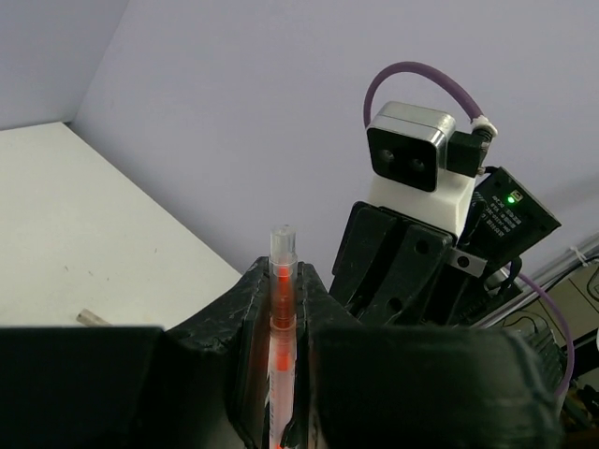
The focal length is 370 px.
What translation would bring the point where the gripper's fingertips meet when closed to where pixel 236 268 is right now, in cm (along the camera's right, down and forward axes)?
(-15.2, 8.6, 77.2)

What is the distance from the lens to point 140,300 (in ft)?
2.117

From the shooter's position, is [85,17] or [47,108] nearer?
[85,17]

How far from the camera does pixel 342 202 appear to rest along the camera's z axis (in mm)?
807

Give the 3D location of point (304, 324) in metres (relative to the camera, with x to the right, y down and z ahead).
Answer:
(0.001, 0.022, 0.082)

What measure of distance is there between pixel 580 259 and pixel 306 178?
565 millimetres

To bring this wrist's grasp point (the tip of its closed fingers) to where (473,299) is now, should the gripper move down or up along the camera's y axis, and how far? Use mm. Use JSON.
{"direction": "down", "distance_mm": 43}

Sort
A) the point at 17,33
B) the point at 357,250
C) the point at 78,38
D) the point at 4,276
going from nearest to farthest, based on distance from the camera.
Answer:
the point at 357,250
the point at 4,276
the point at 17,33
the point at 78,38

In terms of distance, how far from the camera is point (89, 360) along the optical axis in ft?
0.106

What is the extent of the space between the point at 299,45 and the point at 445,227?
0.614 meters

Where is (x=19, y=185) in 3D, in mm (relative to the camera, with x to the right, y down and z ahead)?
(-493, -74, 639)

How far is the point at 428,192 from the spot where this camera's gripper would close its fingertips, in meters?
0.105

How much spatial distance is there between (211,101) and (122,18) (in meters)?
0.244

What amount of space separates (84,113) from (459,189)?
913 millimetres

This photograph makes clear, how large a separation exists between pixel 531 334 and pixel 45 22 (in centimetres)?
112.3

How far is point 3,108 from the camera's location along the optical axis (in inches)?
26.32

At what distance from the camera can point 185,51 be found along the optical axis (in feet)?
2.468

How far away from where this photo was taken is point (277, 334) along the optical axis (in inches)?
4.59

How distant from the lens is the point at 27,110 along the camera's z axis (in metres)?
0.724

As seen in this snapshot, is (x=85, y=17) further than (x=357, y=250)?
Yes

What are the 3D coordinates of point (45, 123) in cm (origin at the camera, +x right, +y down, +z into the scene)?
(-55.1, -22.7, 78.8)

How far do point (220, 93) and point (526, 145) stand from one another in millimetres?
611

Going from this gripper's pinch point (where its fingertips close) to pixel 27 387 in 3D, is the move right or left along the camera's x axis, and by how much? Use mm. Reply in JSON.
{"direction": "left", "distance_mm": 17}

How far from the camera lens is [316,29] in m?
0.685

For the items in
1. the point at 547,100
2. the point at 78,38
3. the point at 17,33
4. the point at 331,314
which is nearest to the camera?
the point at 331,314

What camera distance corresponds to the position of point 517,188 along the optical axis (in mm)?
240

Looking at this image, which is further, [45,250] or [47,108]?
[47,108]
